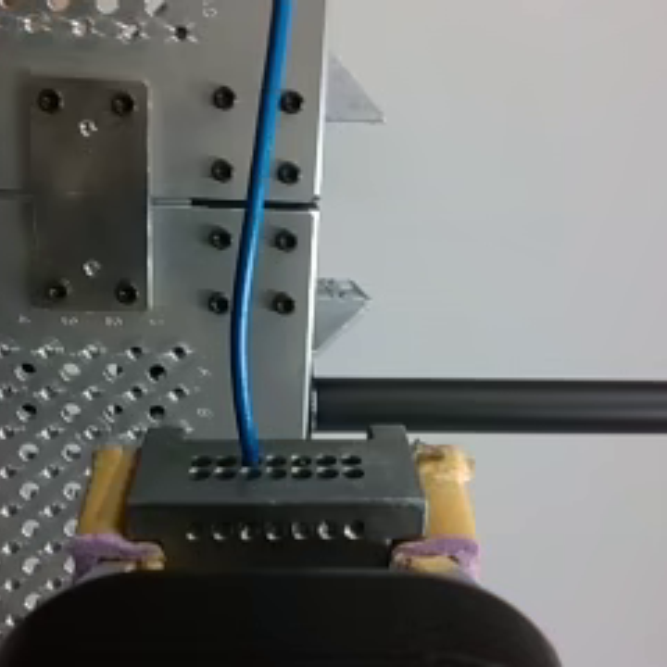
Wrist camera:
From this photo, how wide is the metal plate at pixel x=84, y=195?
Answer:
5.3 centimetres
Next: overall length of the metal plate at pixel x=84, y=195.
Answer:
9.9 centimetres
Depth to the metal plate at pixel x=84, y=195, please.
Answer:
36.7 centimetres
